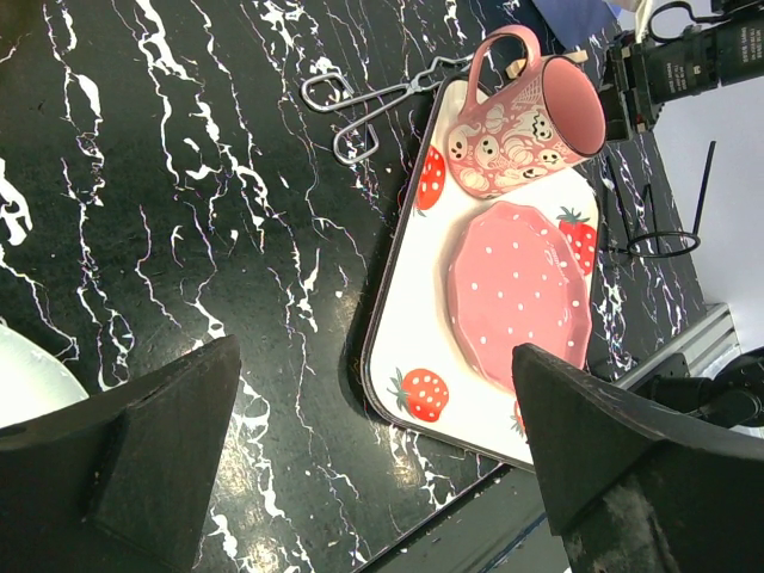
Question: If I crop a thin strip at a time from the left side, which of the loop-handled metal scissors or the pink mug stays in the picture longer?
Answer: the pink mug

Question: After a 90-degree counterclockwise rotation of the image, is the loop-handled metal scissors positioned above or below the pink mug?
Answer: below

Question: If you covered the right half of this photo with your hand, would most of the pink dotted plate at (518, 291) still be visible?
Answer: no

